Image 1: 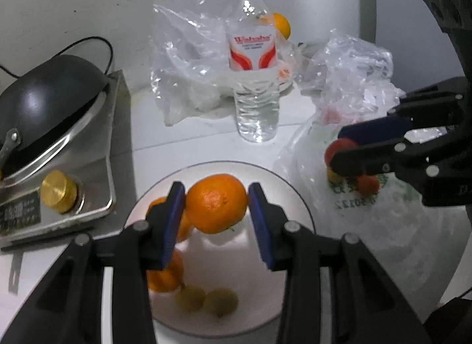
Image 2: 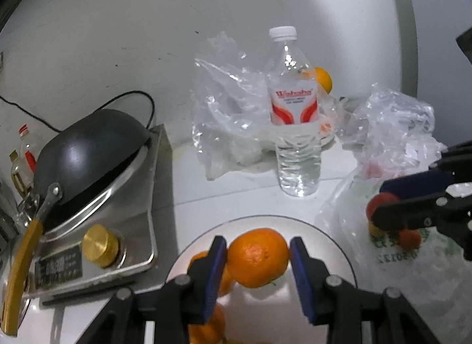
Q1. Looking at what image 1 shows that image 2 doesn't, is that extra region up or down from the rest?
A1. down

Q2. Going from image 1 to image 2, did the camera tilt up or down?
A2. up

